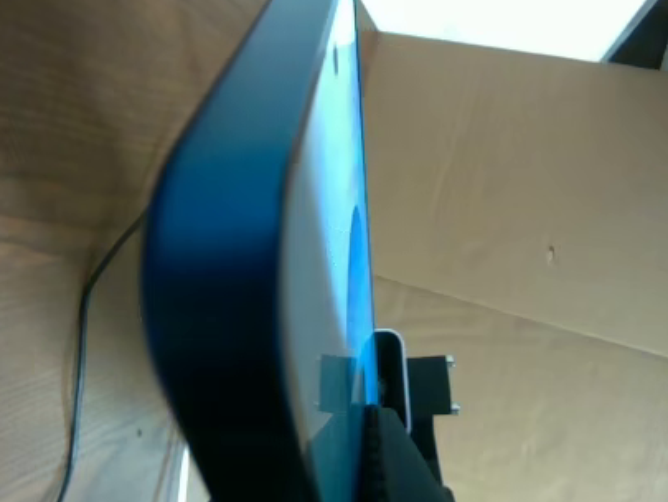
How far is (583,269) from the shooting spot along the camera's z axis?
82.4cm

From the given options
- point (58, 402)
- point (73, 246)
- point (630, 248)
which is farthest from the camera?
point (630, 248)

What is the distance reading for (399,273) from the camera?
91.8 centimetres

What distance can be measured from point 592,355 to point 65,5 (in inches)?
32.36

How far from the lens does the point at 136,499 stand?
517mm

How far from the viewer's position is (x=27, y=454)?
1.165ft

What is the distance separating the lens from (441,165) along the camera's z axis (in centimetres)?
88.6

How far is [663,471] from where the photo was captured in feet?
2.646

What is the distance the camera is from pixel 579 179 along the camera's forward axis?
0.819 m

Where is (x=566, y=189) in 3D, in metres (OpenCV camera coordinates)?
(0.358, -0.095, 0.826)

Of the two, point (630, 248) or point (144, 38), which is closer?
point (144, 38)

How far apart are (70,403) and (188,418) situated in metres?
0.395

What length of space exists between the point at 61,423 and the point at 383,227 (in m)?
0.631

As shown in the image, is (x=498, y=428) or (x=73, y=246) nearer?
(x=73, y=246)

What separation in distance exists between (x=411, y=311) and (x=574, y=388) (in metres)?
0.280

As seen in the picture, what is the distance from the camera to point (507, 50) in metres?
0.847

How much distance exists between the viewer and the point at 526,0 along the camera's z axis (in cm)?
68.8

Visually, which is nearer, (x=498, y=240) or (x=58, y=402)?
(x=58, y=402)

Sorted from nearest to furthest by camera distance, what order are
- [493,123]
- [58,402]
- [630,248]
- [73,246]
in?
[73,246], [58,402], [630,248], [493,123]

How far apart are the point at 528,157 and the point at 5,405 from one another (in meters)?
0.763

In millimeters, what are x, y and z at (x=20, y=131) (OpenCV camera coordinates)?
(-169, -65, 285)

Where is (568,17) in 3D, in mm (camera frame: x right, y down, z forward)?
(309, -308, 705)

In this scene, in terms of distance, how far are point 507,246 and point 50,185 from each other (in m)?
0.703
